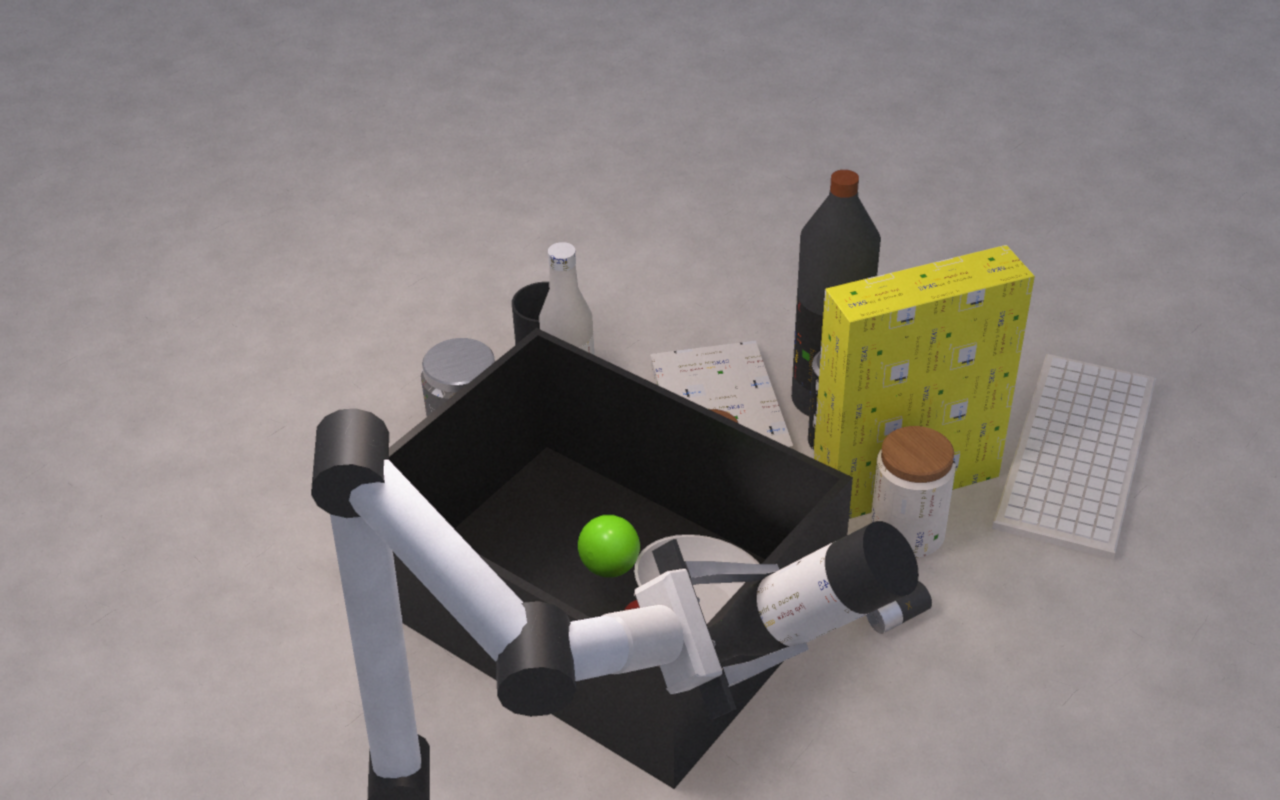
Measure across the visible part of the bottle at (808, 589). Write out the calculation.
Real size ≈ 5.7 cm
Edges: (795, 563), (829, 631)
Apparent size = √((829 − 795)² + (631 − 563)²) = 76 px
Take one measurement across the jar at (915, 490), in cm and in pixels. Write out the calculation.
Real size ≈ 7.8 cm
Edges: (875, 485), (950, 496)
Apparent size = √((950 − 875)² + (496 − 485)²) = 76 px
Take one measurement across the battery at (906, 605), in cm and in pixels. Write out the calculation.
Real size ≈ 6.8 cm
Edges: (873, 627), (928, 592)
Apparent size = √((928 − 873)² + (627 − 592)²) = 65 px
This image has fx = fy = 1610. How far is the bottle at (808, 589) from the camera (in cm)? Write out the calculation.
Depth = focal length × real size / apparent size = 1610 × 5.7 / 76 = 120.8 cm
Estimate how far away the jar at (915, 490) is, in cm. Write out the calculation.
Depth = focal length × real size / apparent size = 1610 × 7.8 / 76 = 165.2 cm
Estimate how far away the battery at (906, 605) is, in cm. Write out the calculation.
Depth = focal length × real size / apparent size = 1610 × 6.8 / 65 = 168.4 cm
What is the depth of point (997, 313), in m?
1.638
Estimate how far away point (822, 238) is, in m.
1.732
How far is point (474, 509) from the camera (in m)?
1.782
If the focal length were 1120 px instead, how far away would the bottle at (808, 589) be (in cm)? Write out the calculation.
Depth = focal length × real size / apparent size = 1120 × 5.7 / 76 = 84.0 cm
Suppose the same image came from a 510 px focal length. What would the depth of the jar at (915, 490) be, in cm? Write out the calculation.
Depth = focal length × real size / apparent size = 510 × 7.8 / 76 = 52.3 cm
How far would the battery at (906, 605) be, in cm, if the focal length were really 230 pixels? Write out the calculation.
Depth = focal length × real size / apparent size = 230 × 6.8 / 65 = 24.1 cm
